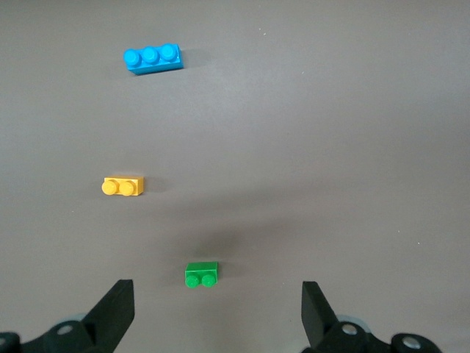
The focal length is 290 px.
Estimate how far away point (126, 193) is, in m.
0.519
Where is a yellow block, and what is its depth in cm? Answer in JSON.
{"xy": [126, 185], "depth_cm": 51.8}
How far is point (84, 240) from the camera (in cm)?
58.3
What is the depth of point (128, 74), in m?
0.533
